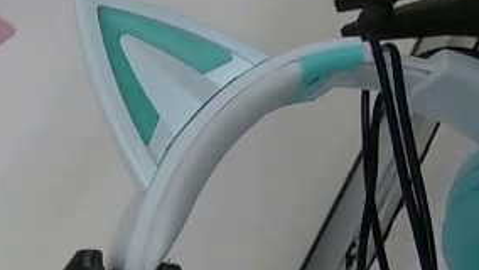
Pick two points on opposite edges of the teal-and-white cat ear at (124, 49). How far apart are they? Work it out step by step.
True size ≈ 4.0 cm
Edge pixels: (76, 5), (193, 113)
Size in pixels = √((193 − 76)² + (113 − 5)²) = 159 px
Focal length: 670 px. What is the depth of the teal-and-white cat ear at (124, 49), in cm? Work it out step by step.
Distance = focal length × true size ÷ size in pixels = 670 × 4.0 ÷ 159 = 16.9 cm
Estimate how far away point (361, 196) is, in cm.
49.6
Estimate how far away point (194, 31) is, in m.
0.167
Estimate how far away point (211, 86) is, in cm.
16.0
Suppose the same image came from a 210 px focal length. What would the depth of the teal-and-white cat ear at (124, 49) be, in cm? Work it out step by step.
Distance = focal length × true size ÷ size in pixels = 210 × 4.0 ÷ 159 = 5.3 cm
